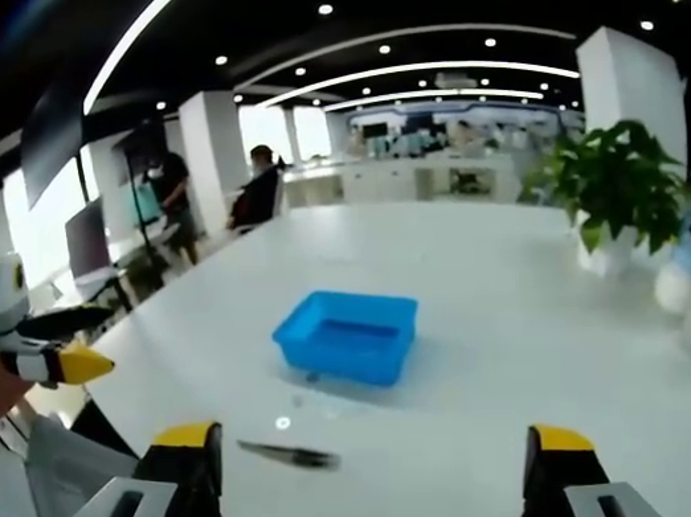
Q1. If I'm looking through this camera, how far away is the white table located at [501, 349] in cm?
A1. 31.7 cm

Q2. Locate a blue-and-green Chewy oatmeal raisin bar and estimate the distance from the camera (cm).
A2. I can't spot any blue-and-green Chewy oatmeal raisin bar.

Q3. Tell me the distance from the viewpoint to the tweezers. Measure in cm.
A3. 23.5 cm

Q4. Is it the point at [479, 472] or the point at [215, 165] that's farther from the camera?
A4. The point at [215, 165]

